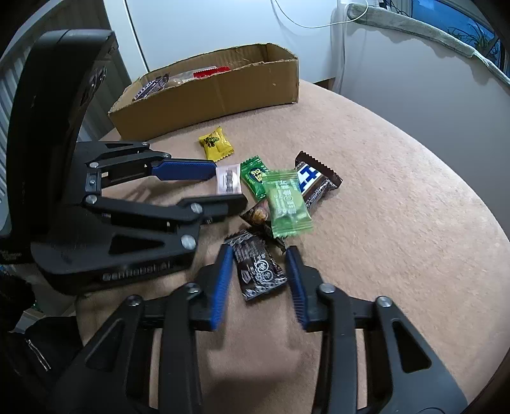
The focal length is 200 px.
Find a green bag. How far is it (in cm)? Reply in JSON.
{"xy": [291, 219], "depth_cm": 11.3}
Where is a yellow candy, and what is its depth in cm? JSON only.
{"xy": [216, 147], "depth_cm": 18.9}
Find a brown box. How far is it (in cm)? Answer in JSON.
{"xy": [263, 76], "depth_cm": 19.7}
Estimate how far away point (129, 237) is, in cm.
7.2
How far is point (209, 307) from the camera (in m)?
0.068
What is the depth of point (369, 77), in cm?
48.8
